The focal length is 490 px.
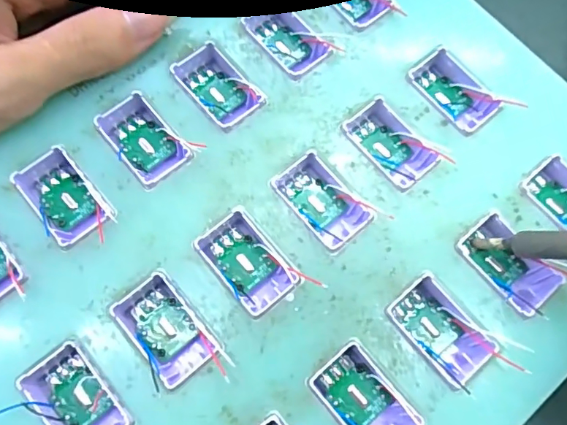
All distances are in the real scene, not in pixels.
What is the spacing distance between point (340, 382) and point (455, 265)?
0.172ft

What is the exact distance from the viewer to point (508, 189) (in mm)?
165

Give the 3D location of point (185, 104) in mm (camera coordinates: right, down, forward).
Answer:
(-34, -38, 169)

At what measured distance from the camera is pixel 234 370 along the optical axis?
14.4 centimetres

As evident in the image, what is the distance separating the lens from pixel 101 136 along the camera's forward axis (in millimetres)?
165

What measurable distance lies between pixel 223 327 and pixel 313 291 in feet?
0.098

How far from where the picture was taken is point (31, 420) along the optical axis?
0.444 ft

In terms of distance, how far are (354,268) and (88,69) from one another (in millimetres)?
110

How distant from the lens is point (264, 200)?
160 mm

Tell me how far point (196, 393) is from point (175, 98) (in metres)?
0.097

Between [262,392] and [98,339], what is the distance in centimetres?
5.1

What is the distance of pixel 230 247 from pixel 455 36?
0.114m

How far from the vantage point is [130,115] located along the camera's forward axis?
0.175 m

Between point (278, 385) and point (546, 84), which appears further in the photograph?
point (546, 84)

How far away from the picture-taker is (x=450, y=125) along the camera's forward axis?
0.171 metres

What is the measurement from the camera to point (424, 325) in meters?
0.159

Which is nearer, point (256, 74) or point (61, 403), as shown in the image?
point (61, 403)

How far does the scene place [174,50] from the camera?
0.175m

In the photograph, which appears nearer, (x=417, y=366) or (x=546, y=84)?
(x=417, y=366)

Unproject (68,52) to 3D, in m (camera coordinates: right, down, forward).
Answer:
(-0.069, -0.051, 0.157)

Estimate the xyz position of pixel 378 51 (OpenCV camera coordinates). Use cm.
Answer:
(3.5, -5.9, 17.9)
